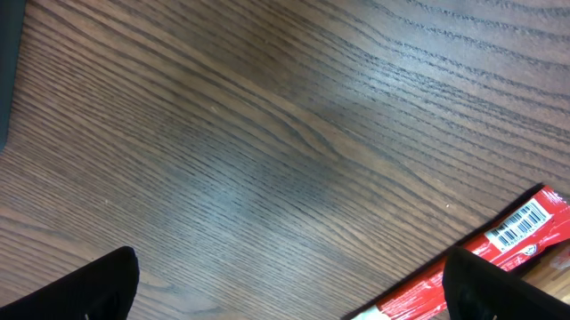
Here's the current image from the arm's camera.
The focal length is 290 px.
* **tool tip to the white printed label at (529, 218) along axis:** 2.4 inches
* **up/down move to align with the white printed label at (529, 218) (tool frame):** down by 1.2 inches
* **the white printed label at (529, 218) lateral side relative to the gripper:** right
